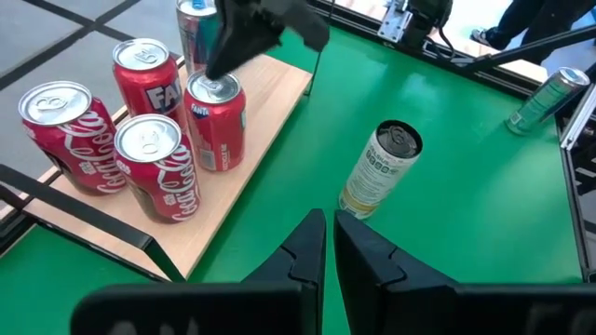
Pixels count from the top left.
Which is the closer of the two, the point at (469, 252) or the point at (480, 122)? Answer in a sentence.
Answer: Of the point at (469, 252) and the point at (480, 122), nearest the camera position is the point at (469, 252).
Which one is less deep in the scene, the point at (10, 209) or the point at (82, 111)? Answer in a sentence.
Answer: Between the point at (10, 209) and the point at (82, 111), the one more in the foreground is the point at (82, 111).
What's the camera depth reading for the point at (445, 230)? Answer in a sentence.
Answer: The distance from the camera to the point at (445, 230) is 45.6 cm.
